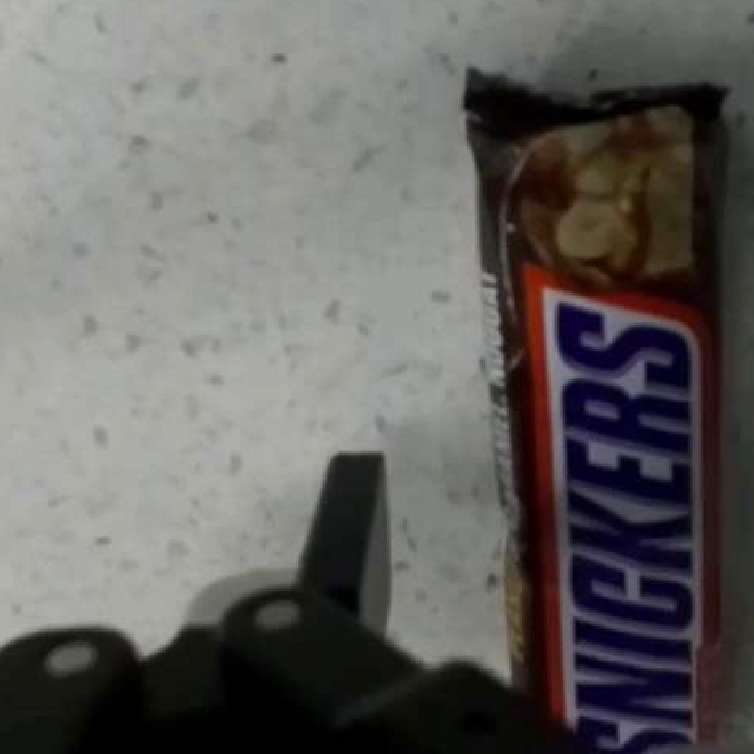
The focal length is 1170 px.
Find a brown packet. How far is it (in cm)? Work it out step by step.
Location: (602, 167)
Endpoints: (492, 417), (720, 420)
Size in pixels = sqrt((720 - 492)**2 + (420 - 417)**2) = 228 px
Physical size ~ 3.1 cm
Depth = focal length * physical size / size in pixels = 1170 * 3.1 / 228 = 15.9 cm
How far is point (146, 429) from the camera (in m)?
0.175
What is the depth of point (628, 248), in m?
0.148
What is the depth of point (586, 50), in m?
0.161
